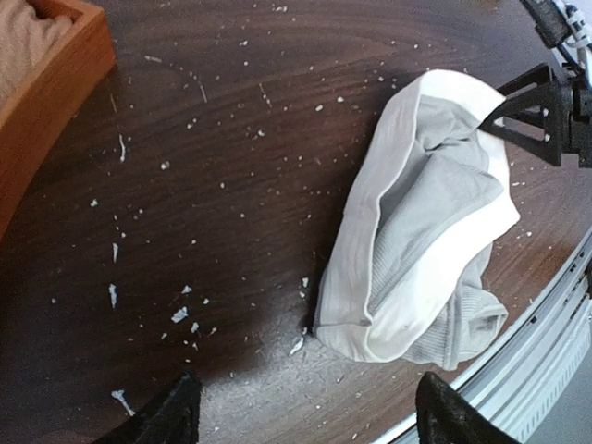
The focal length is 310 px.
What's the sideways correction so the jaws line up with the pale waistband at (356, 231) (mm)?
Right by 25 mm
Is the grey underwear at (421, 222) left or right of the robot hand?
Right
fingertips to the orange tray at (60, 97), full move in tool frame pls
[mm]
Left by 130 mm; up by 100 mm; forward by 71 mm
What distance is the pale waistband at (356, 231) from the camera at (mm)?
Around 161 mm
